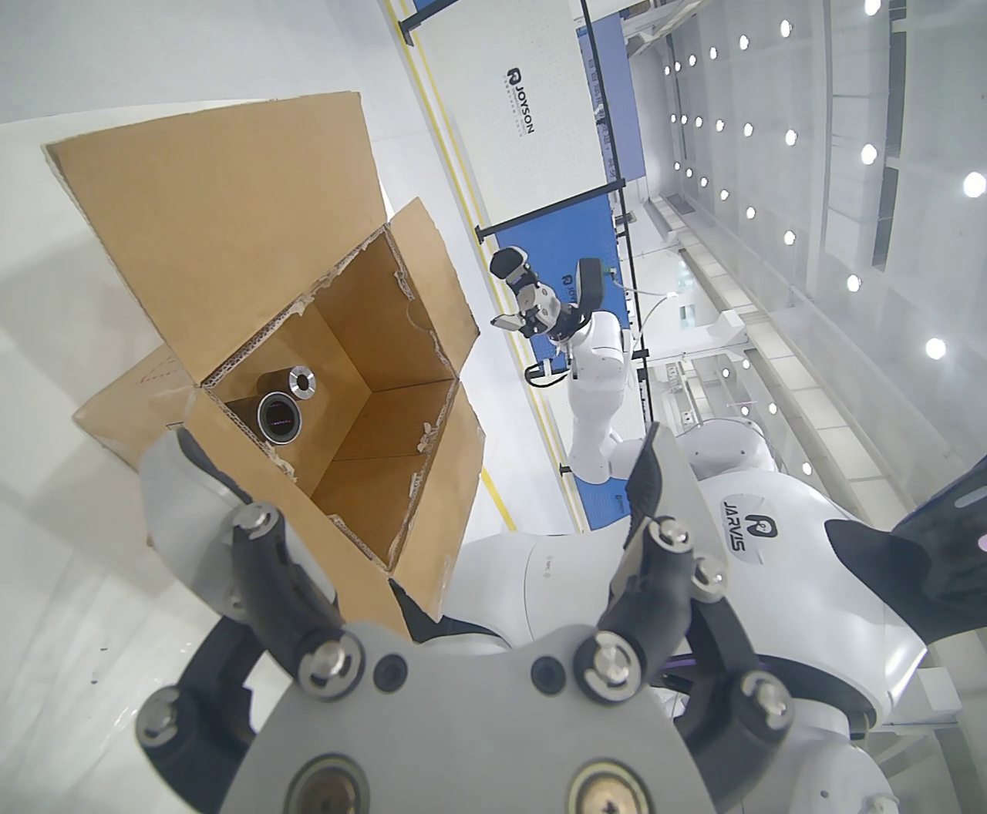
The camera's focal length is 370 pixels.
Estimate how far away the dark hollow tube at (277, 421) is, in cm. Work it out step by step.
Physical size ~ 5.4 cm
Edge pixels: (253, 396), (294, 439)
Size in the image = sqrt((294 - 253)**2 + (439 - 396)**2) = 59 px
Depth = focal length * physical size / size in the image = 370 * 5.4 / 59 = 33.9 cm
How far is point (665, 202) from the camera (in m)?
6.496
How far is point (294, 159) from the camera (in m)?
0.252
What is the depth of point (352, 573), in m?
0.292
